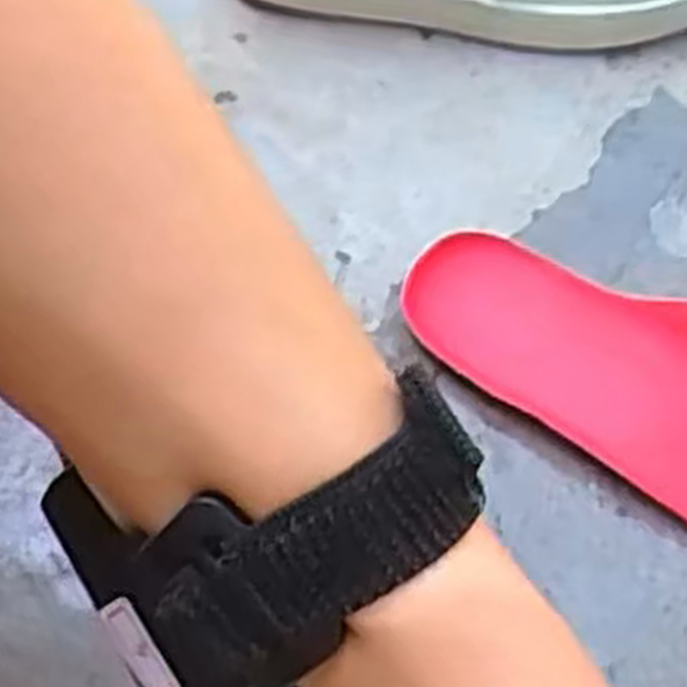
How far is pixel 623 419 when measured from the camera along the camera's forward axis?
1.519ft

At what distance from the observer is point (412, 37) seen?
588 mm

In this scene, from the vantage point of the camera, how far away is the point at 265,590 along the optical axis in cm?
20.7

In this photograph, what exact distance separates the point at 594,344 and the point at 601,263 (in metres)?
0.06

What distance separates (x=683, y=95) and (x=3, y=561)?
36.4 centimetres

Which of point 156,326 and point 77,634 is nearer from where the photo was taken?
point 156,326

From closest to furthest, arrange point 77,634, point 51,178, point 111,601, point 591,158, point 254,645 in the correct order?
point 51,178 → point 254,645 → point 111,601 → point 77,634 → point 591,158

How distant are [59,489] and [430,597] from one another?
99 millimetres

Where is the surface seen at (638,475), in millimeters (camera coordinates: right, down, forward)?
(110, 48, 459)

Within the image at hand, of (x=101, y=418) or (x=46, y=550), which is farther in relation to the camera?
(x=46, y=550)

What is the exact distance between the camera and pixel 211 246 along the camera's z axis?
19.9 centimetres

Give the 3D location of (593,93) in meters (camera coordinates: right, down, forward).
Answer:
(0.118, -0.118, 0.564)

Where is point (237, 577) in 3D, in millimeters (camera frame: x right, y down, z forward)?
(-18, 40, 208)

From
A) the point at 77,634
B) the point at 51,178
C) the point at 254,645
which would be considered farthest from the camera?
the point at 77,634

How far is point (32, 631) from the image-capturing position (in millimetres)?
446

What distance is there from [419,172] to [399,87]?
4.9 centimetres

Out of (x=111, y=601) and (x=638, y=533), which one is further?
(x=638, y=533)

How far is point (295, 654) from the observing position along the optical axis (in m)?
0.21

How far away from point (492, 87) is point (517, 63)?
0.071 feet

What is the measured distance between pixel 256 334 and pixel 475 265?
30.6cm

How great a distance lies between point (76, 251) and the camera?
19.3 cm

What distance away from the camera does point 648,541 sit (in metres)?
0.45

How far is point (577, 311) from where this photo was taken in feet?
1.58
